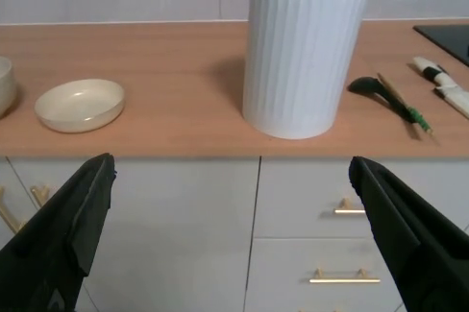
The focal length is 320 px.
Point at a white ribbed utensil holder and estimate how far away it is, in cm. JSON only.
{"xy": [302, 62], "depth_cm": 37.2}
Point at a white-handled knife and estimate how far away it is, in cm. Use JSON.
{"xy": [464, 98], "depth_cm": 50.0}
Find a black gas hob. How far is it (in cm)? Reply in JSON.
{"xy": [460, 39], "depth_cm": 71.4}
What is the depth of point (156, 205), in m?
0.54
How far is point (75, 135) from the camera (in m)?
0.45
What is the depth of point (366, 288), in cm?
73.2
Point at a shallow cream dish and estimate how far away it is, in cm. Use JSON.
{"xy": [80, 104], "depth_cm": 51.4}
